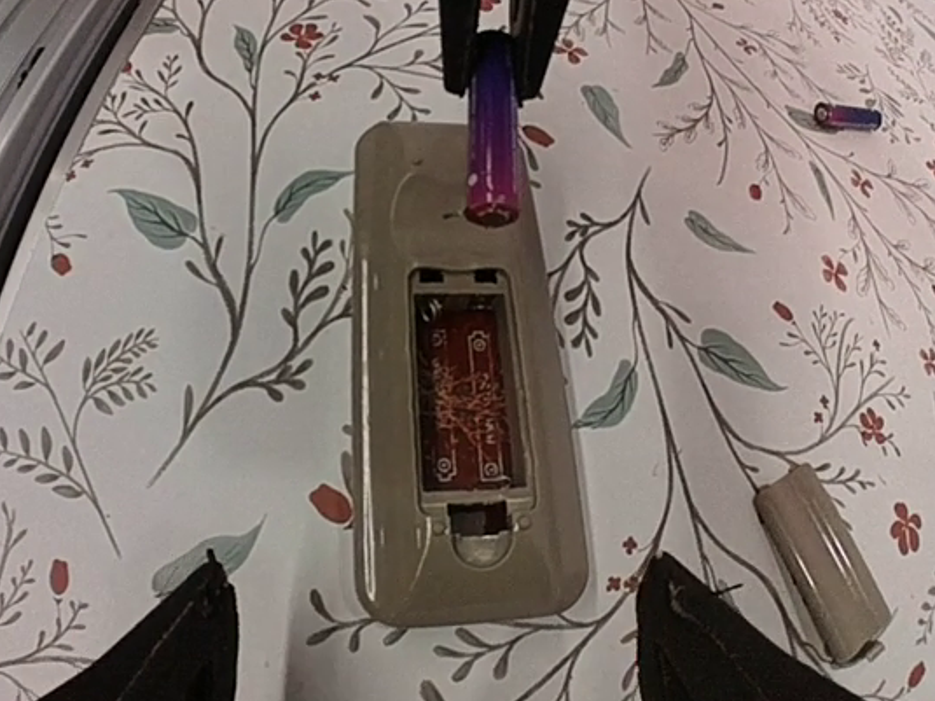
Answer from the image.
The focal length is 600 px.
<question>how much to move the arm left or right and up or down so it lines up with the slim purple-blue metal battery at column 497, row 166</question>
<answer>The move is 1.2 cm to the right and 6.1 cm up.</answer>
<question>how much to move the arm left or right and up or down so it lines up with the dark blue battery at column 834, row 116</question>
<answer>The move is 18.1 cm to the right and 6.4 cm up.</answer>
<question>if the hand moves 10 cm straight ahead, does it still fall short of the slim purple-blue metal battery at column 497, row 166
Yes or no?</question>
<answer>No</answer>
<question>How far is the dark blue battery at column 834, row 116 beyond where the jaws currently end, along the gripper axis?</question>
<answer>The dark blue battery at column 834, row 116 is 16.5 cm ahead.</answer>
